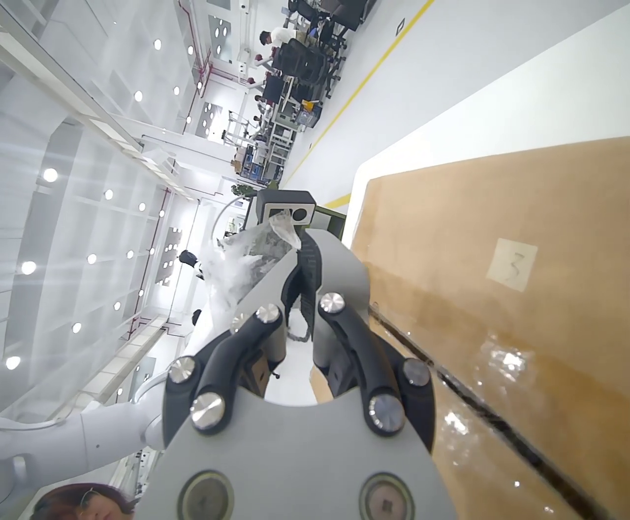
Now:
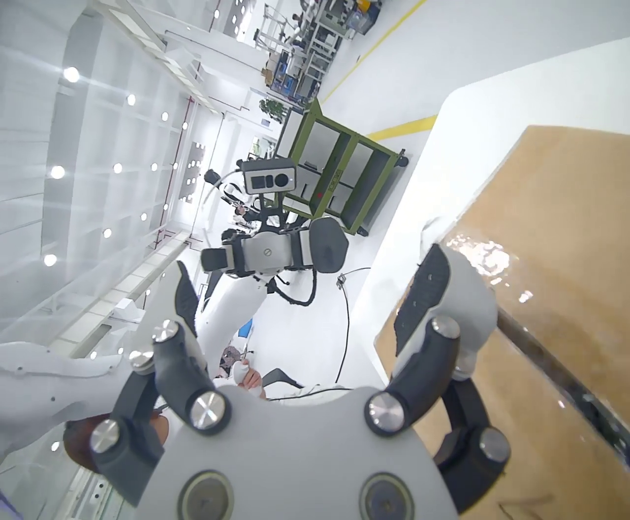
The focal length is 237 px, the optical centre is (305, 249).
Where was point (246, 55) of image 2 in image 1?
[216, 151]
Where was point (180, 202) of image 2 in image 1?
[157, 286]
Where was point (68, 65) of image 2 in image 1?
[46, 167]
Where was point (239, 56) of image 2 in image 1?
[210, 152]
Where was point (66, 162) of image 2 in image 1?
[38, 257]
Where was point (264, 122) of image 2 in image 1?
[237, 203]
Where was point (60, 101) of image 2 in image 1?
[37, 200]
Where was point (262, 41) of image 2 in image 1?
[229, 139]
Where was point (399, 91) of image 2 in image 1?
[346, 166]
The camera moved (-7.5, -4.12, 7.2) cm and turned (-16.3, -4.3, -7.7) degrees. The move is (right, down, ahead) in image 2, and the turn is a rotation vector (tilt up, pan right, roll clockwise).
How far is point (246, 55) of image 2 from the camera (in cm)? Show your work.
Match in image 1: (216, 151)
Lens distortion: too large to triangulate
Estimated depth ≈ 465.8 cm
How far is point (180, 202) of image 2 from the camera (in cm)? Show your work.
Match in image 1: (157, 286)
Lens distortion: small
Corrected for the turn = (157, 286) rotated by (16.3, 4.3, 7.7) degrees = (181, 200)
Parallax in y = 200 − 202 = -2 px, too small to triangulate
Estimated depth ≈ 651.7 cm
